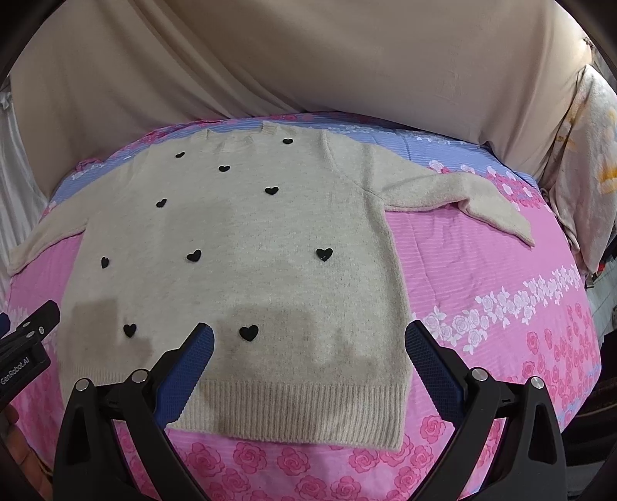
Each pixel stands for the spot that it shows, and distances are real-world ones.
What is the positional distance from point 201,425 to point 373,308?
22.1 cm

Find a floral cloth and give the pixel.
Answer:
(590,154)

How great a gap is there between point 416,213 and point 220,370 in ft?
1.150

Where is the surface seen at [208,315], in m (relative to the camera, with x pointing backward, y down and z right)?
(-0.236, 0.061, -0.106)

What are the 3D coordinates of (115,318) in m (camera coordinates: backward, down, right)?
(-0.219, 0.073, -0.237)

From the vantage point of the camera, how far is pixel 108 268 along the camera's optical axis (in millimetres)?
253

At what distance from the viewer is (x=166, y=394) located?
0.199ft

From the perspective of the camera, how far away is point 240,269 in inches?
10.59

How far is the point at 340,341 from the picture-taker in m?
0.230

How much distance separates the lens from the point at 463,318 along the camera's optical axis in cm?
25.5

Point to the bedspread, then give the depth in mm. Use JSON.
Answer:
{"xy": [501, 308], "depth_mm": 261}

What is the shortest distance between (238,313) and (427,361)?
7.87 inches

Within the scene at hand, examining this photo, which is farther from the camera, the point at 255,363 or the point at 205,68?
the point at 205,68

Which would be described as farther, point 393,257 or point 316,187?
point 316,187

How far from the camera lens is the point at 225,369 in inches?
8.21

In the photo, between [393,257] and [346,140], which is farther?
[346,140]

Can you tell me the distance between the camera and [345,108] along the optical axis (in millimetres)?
480

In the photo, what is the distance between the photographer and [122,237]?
0.283 meters

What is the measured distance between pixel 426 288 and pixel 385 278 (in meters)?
0.063
